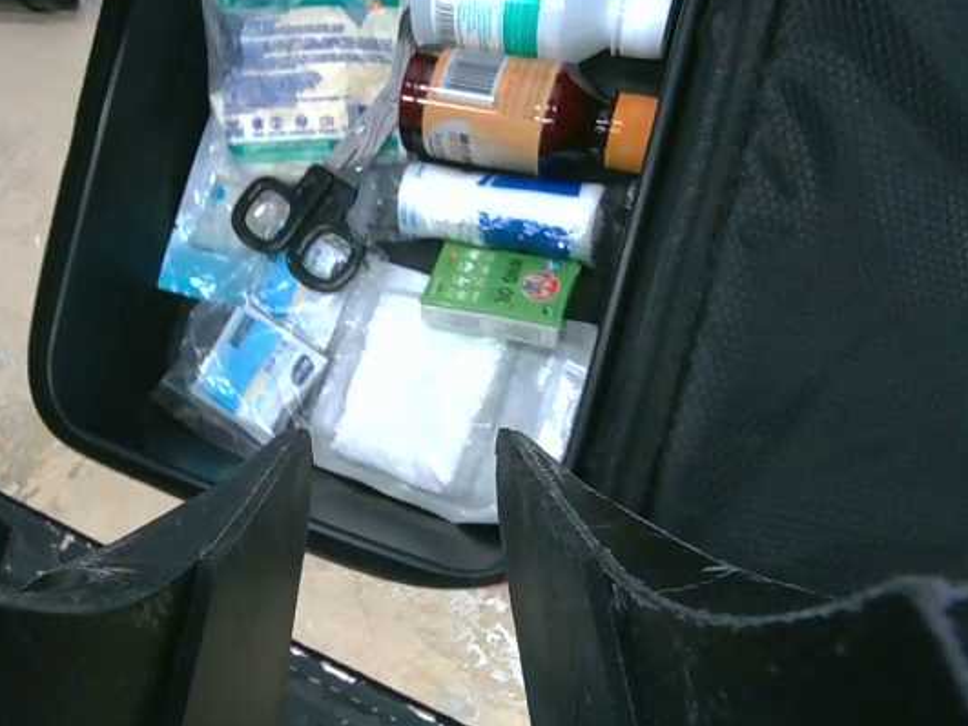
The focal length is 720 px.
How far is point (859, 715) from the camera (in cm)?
3.6
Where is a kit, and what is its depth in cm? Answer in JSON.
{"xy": [770, 176], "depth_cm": 20.5}
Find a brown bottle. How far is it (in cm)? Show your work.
Location: (474, 108)
Edge pixels: (519, 173), (534, 59)
Apparent size = √((534 − 519)² + (173 − 59)²) = 115 px
Real size ≈ 4.2 cm
Distance = focal length × real size ÷ apparent size = 720 × 4.2 ÷ 115 = 26.3 cm
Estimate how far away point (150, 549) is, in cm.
8.4
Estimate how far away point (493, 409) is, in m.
0.30
